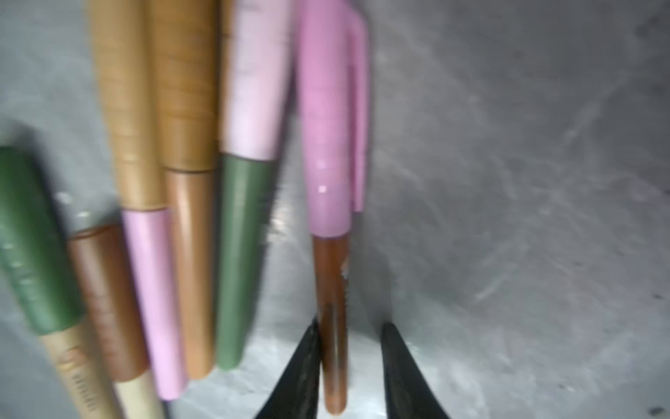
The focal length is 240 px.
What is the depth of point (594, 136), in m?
0.072
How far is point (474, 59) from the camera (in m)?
0.065
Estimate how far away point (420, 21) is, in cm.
6.2
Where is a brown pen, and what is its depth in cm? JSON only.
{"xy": [185, 21], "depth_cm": 5.2}
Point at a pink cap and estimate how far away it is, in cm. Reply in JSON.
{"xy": [147, 224], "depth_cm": 6.8}
